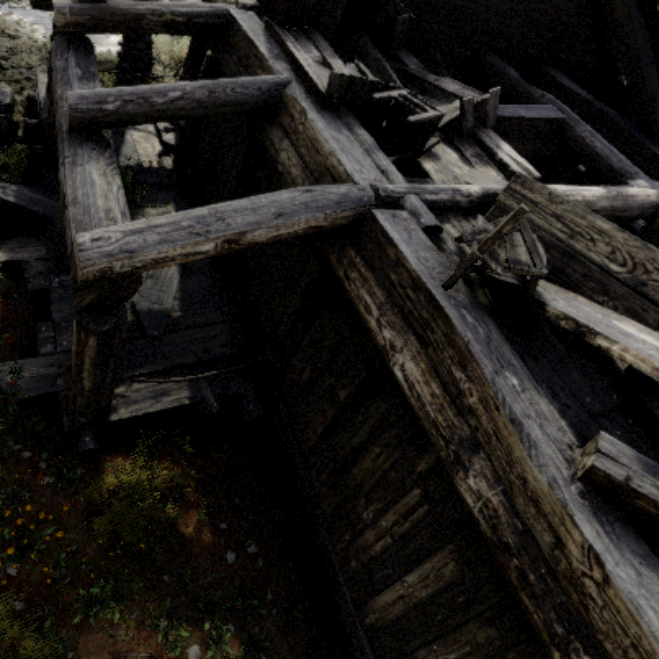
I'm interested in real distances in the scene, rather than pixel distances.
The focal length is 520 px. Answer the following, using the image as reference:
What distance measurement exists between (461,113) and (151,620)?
6.42m

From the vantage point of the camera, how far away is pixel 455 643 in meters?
4.27

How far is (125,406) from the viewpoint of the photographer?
19.9ft

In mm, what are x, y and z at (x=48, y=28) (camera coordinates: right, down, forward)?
(-6803, -7313, 11671)

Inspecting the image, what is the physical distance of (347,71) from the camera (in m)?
6.25

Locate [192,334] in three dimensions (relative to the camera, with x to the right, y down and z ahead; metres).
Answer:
(-1.78, 0.01, 6.83)

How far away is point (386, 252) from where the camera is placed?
438 cm

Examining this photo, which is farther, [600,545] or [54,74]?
[54,74]

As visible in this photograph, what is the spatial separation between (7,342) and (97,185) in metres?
2.54

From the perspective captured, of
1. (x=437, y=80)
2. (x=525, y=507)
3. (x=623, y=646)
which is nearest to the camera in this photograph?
(x=623, y=646)

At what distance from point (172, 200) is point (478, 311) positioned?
6.14 m

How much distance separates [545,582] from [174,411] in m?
4.55

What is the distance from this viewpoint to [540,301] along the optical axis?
13.1 feet

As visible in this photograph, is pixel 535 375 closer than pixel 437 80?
Yes

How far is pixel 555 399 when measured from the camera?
386 centimetres

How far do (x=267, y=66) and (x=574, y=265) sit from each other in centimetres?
426

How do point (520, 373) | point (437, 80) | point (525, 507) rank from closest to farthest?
1. point (525, 507)
2. point (520, 373)
3. point (437, 80)

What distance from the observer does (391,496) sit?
478 centimetres

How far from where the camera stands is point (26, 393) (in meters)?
5.85

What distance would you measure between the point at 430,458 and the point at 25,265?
5778 mm

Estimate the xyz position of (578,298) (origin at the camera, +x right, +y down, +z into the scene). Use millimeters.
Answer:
(2089, -297, 4430)

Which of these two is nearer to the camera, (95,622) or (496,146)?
(95,622)

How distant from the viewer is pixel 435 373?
13.4ft
